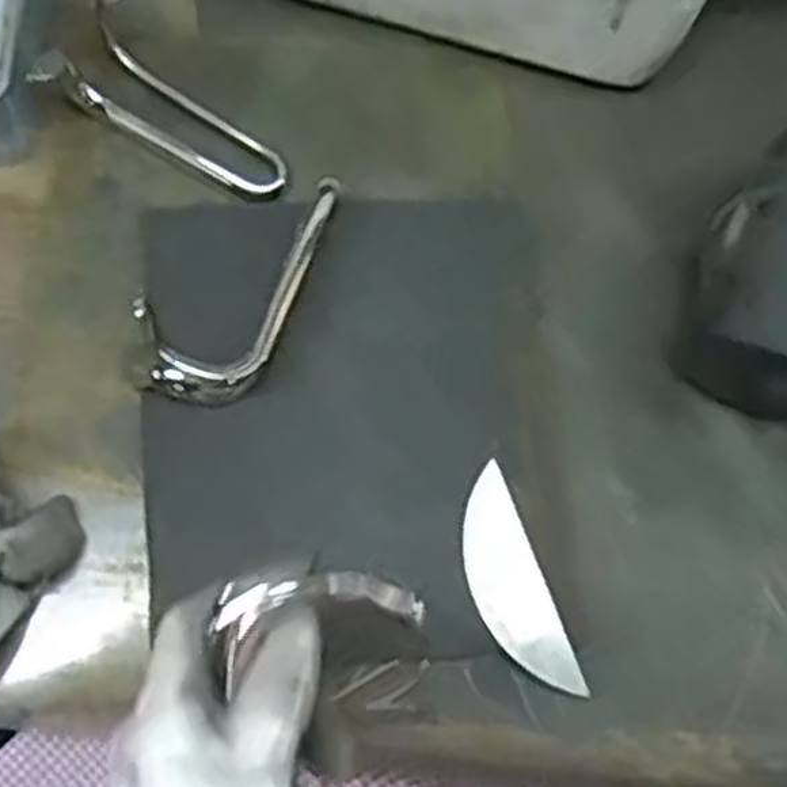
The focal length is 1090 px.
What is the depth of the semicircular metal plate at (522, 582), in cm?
45.6
